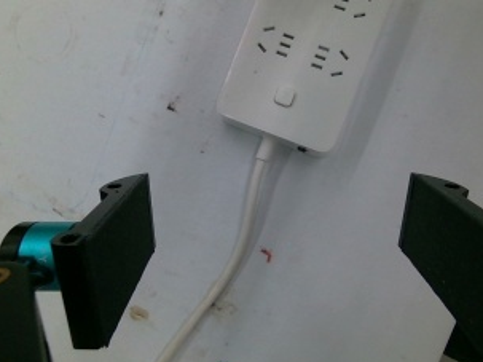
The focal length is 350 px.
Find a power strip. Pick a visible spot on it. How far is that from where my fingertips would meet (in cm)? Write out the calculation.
Where the fingertips would meet: pixel (276, 214), depth ≈ 11.4 cm
Power strip: pixel (310, 37), depth ≈ 23.3 cm
Ahead = object depth − fingertip depth = 23.3 − 11.4 = 11.9 cm
Right of the fingertips ≈ 3.3 cm
Down from the fingertips ≈ -11.2 cm
Straight-line distance = √(ahead² + right² + down²) = √(11.9² + 3.3² + (-11.2)²) = 16.7 cm
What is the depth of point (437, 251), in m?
0.094
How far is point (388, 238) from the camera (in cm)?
25.6
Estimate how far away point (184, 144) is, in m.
0.271
